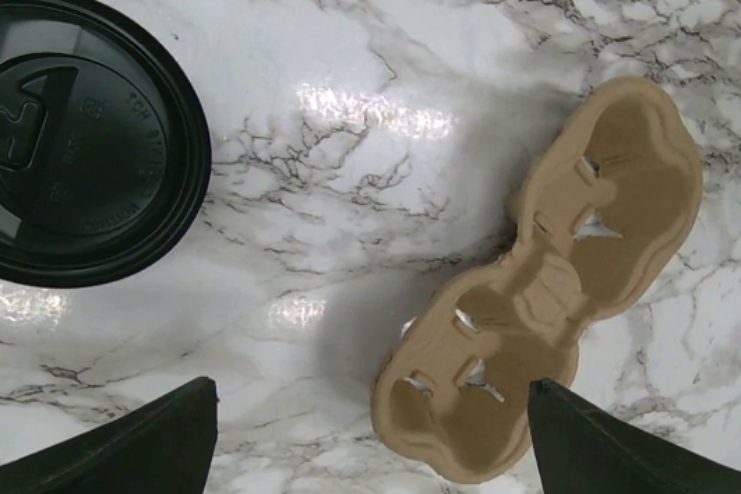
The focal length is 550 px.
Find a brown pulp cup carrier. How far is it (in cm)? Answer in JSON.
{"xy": [501, 327], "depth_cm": 29.3}
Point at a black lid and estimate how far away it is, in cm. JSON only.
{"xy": [77, 133], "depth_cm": 18.0}
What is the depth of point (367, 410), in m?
0.30
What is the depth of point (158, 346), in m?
0.24
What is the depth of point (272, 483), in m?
0.29
